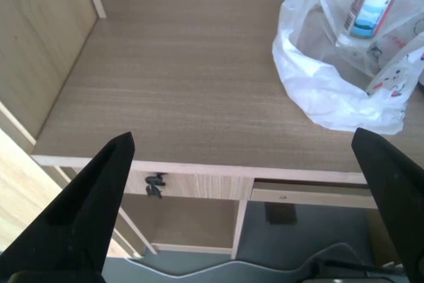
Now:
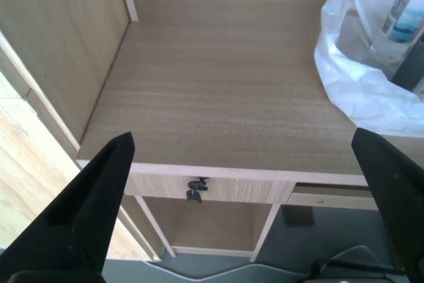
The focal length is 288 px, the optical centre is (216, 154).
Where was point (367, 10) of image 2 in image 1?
[332, 7]
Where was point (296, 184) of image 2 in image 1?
[255, 179]
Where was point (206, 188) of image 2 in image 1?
[164, 184]
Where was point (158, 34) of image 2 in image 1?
[125, 31]
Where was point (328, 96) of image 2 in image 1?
[287, 92]
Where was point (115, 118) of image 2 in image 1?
[73, 114]
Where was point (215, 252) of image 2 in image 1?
[195, 250]
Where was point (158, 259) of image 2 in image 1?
[139, 257]
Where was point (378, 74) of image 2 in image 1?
[330, 70]
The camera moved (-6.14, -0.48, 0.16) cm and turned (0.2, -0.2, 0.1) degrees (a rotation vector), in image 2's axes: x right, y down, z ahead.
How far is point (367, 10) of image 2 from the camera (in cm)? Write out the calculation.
Same point in image 1: (332, 7)
Lens distortion: small
Without the rotation = (332, 7) rotated by (-0.2, 0.2, -0.1) degrees = (333, 8)
Shift in x = 333 − 367 = -34 px
Pixels from centre = 333 − 216 = 117 px
Depth = (focal length × move right − pixels from centre × move ahead) / shift = (288 × (-6.14) − 117 × 0.16) / (-34) = (-1768.32 − 18.72) / (-34) = -1787.04 / (-34) = 52.6 cm
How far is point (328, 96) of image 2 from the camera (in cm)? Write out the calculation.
Same point in image 1: (287, 92)
Lens distortion: small
Without the rotation = (287, 92) rotated by (-0.2, 0.2, -0.1) degrees = (288, 93)
Shift in x = 288 − 328 = -40 px
Pixels from centre = 288 − 216 = 72 px
Depth = (focal length × move right − pixels from centre × move ahead) / shift = (288 × (-6.14) − 72 × 0.16) / (-40) = (-1768.32 − 11.52) / (-40) = -1779.84 / (-40) = 44.5 cm
